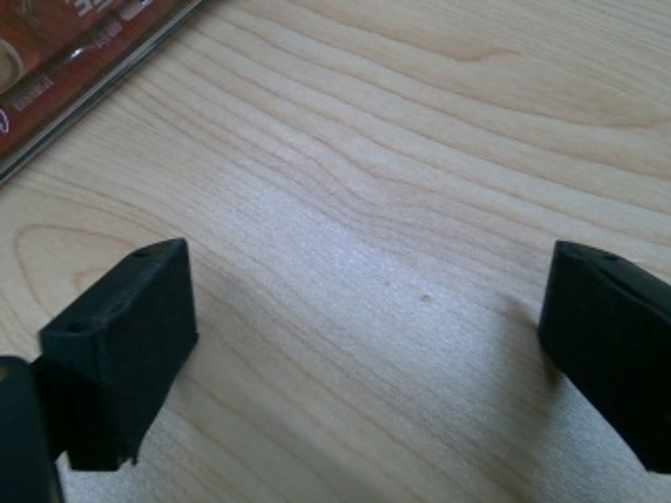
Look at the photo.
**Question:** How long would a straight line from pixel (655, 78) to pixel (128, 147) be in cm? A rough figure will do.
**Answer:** 16 centimetres.

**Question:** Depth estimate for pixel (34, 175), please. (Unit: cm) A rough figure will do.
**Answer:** 12 centimetres.

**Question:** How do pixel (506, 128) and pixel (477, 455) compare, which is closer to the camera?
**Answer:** Pixel (477, 455).

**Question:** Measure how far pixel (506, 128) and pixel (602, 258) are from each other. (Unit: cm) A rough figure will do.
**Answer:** 6 centimetres.

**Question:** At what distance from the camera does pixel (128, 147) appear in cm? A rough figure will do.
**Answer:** 12 centimetres.

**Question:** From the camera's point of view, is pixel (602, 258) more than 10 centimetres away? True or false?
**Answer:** False.

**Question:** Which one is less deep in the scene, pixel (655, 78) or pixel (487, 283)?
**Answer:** Pixel (487, 283).

